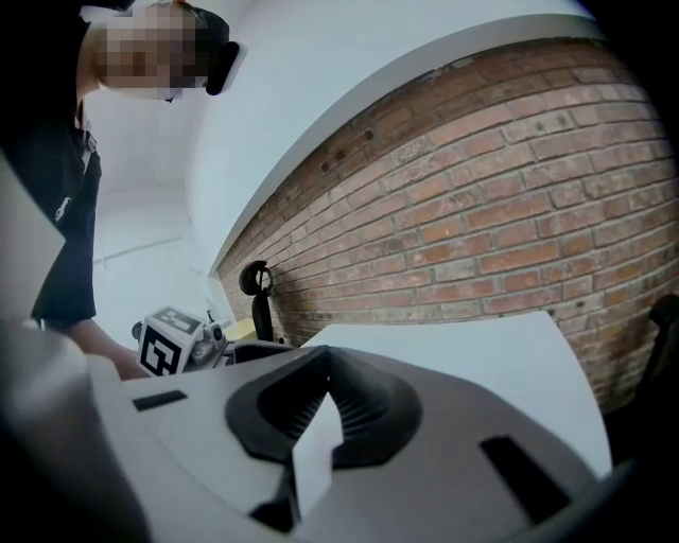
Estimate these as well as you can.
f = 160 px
**Guess how far the spot at pixel x=375, y=190 is from the lens.
[A] 97.9 cm
[B] 20.3 cm
[C] 9.3 cm
[D] 44.6 cm**
[D] 44.6 cm

**Let me know how far beyond the spot at pixel x=384, y=182 the spot at pixel x=254, y=241 sits along the viewing direction.
[A] 481.9 cm
[B] 55.4 cm
[C] 234.3 cm
[D] 113.9 cm**
[B] 55.4 cm

**Find the distance between the spot at pixel x=309, y=260 and the camera.
[A] 100.8 cm
[B] 70.3 cm
[C] 144.5 cm**
[B] 70.3 cm

